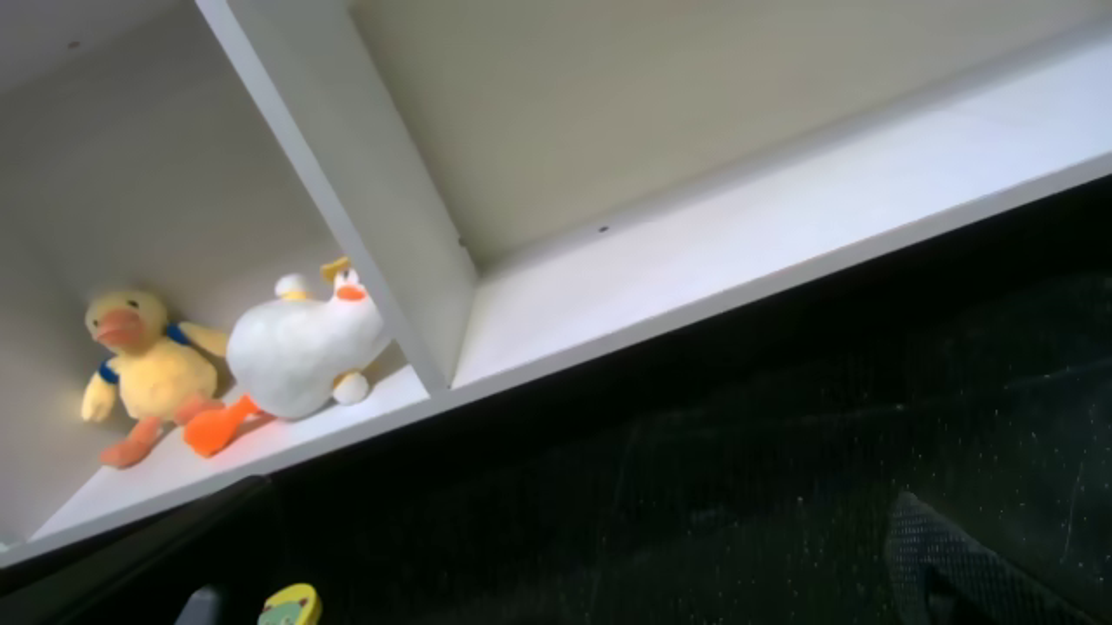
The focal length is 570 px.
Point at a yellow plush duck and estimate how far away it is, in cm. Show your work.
Pixel: (160, 374)
Endpoints: (151, 446), (157, 297)
Size in pixels = √((157 − 151)² + (446 − 297)²) = 149 px
True size ≈ 11.6 cm
Depth = focal length × true size ÷ size in pixels = 570 × 11.6 ÷ 149 = 44.4 cm
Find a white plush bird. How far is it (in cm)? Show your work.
Pixel: (306, 341)
Endpoints: (257, 305), (298, 418)
Size in pixels = √((298 − 257)² + (418 − 305)²) = 120 px
True size ≈ 7.5 cm
Depth = focal length × true size ÷ size in pixels = 570 × 7.5 ÷ 120 = 35.6 cm
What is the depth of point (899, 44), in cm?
45.1
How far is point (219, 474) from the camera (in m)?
0.35
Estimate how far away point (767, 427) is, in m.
0.33
